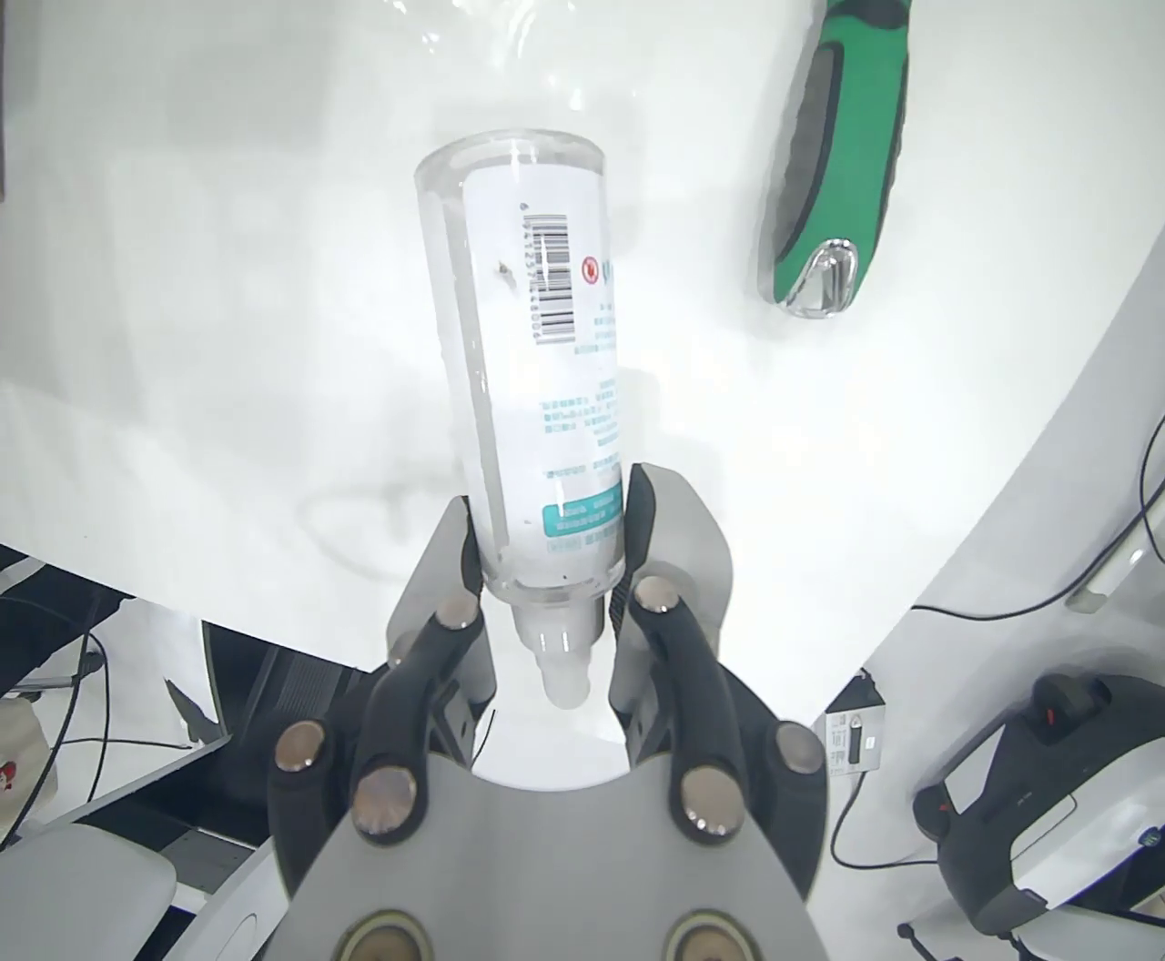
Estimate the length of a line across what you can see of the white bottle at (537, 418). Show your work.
Real size ≈ 3.6 cm
Edges: (454, 425), (617, 413)
Size in the image = √((617 - 454)² + (425 - 413)²) = 163 px
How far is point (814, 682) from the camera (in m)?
0.22
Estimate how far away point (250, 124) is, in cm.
13.9
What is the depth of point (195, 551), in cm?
22.3
